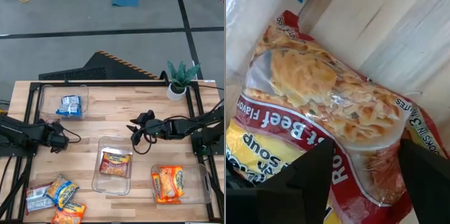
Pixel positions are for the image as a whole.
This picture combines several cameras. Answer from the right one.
> What side-to-side motion aligns the claw with the red beef packet @ [332, 118]?
About 1.7 cm to the left, I think.
> vertical offset of the red beef packet @ [332, 118] from the tool axis in the end effector's frame?
Moving 2.1 cm up aligns it.
